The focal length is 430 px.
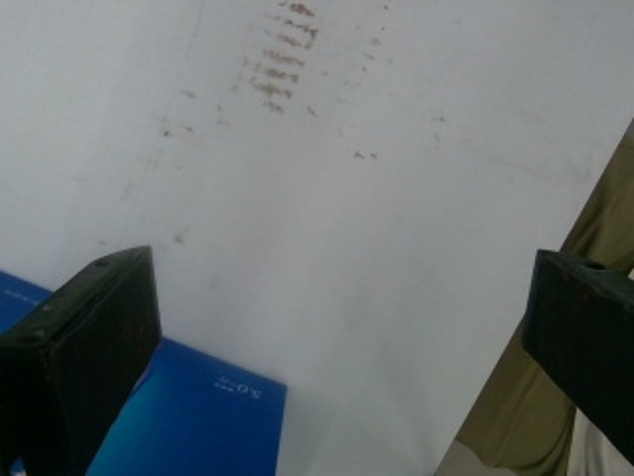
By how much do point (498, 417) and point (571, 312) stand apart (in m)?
0.43

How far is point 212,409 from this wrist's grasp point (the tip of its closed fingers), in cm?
19.1

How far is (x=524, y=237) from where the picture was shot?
316 mm

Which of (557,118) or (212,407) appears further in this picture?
(557,118)

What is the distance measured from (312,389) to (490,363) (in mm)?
136

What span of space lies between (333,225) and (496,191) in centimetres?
11.8

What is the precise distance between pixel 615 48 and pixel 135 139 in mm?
337

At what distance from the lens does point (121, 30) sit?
0.29 metres

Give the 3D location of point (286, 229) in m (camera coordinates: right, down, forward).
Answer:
(-0.023, -0.006, 0.313)

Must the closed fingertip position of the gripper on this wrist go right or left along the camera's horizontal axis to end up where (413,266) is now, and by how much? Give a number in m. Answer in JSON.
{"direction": "right", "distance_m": 0.066}

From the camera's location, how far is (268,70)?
0.970 ft

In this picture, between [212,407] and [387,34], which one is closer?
[212,407]

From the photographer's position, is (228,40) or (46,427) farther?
(228,40)

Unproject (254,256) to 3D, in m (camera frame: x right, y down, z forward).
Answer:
(-0.046, 0.014, 0.315)

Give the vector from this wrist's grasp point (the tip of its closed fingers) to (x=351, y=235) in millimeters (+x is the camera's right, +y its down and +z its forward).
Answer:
(20, -10, 201)

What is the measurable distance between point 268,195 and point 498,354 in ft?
0.68

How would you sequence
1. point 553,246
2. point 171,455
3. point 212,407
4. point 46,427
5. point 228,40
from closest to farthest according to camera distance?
1. point 46,427
2. point 171,455
3. point 212,407
4. point 228,40
5. point 553,246

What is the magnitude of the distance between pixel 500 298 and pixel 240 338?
0.20m

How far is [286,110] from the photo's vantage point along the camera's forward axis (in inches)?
11.81

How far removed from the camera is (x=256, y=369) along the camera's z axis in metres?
0.33

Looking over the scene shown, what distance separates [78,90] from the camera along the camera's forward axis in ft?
0.97

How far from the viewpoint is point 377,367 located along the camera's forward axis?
1.081 feet

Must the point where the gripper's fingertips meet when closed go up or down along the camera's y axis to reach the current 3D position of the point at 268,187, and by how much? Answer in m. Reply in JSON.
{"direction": "up", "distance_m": 0.044}

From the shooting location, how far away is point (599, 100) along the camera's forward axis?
304 mm

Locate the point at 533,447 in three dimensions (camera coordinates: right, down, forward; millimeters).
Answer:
(224, 217, 453)

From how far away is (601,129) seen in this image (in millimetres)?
307

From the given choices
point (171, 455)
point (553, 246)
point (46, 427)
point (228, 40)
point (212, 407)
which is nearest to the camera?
point (46, 427)
